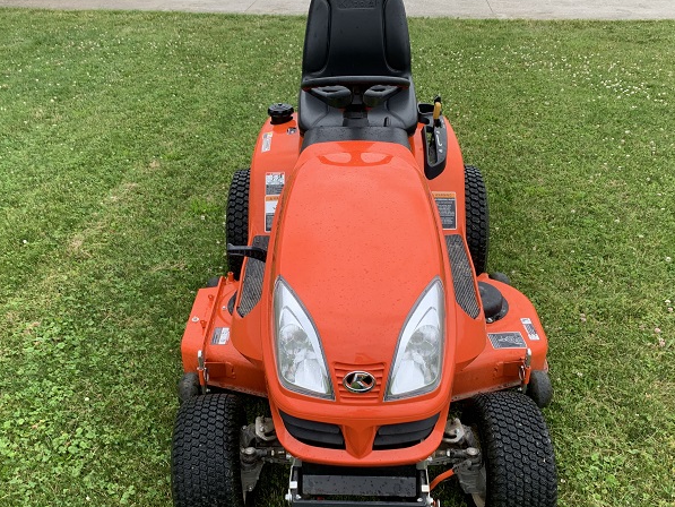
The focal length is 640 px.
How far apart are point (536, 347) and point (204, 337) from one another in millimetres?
1415

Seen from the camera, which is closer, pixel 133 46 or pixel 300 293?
pixel 300 293

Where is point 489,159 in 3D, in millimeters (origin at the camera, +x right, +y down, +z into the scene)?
(1249, -778, 5368)

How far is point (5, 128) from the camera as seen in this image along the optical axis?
5.92 meters

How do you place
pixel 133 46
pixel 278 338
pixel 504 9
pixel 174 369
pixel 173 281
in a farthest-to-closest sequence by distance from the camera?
pixel 504 9 → pixel 133 46 → pixel 173 281 → pixel 174 369 → pixel 278 338

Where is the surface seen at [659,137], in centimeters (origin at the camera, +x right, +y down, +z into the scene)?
(282, -101, 573)

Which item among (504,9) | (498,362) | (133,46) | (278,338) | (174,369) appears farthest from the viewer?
(504,9)

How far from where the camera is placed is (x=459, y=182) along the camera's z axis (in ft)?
11.4

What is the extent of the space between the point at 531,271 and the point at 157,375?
2.32 metres

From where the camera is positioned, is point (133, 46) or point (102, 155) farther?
point (133, 46)

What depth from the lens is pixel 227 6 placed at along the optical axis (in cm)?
1015

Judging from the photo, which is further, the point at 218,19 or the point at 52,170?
the point at 218,19

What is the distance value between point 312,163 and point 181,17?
7.66 metres

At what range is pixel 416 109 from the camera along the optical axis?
3342 millimetres

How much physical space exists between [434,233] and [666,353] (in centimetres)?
182

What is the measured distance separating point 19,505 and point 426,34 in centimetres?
752

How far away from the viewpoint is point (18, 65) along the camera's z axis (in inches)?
293

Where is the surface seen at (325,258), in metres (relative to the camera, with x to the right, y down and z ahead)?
(-0.04, 0.02, 2.26)

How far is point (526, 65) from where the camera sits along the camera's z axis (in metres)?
7.48

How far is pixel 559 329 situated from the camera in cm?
359

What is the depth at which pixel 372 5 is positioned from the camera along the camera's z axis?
3654 mm

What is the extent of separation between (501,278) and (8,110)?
5239 millimetres

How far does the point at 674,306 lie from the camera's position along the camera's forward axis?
12.4 feet
